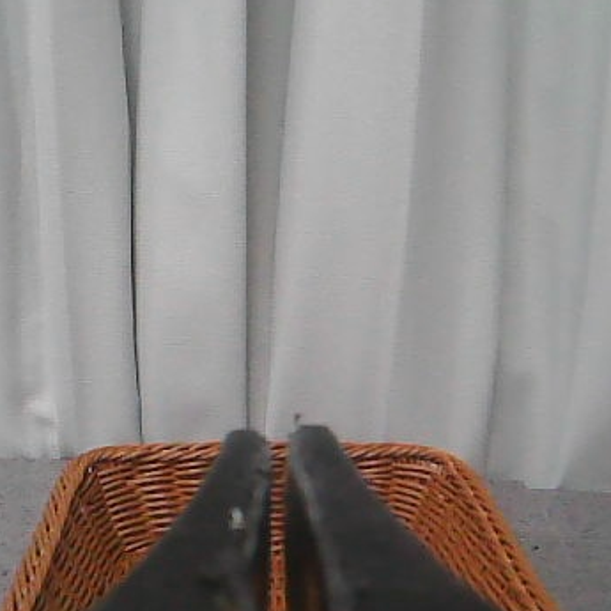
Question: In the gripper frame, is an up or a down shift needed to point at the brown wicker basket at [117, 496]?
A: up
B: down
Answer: B

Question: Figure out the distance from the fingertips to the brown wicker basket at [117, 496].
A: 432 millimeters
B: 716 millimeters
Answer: A

